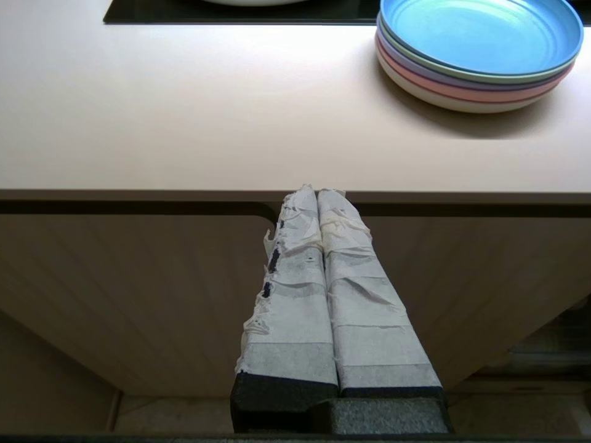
[request] Camera-to-point at (466,315) range? (Unit: cm)
[reply] 60.0 centimeters
[request] Camera-to-point at (511,383) range? (Unit: cm)
[reply] 106.1 centimeters
[request] Camera-to-point at (330,74) range? (Unit: cm)
[reply] 44.7 centimeters
[request] Camera-to-point at (495,115) range? (Unit: cm)
[reply] 41.5 centimeters
[request] Camera-to-point at (24,172) range? (Unit: cm)
[reply] 35.8 centimeters
[request] Camera-to-point at (68,187) range? (Unit: cm)
[reply] 34.9 centimeters
[request] What's the depth to the point at (188,50)? (Unit: cm)
[reply] 46.7 centimeters
[request] In three-dimensional space, how far apart are the point at (466,315) and the point at (511,383)? (Unit: cm)
[reply] 62.8 centimeters
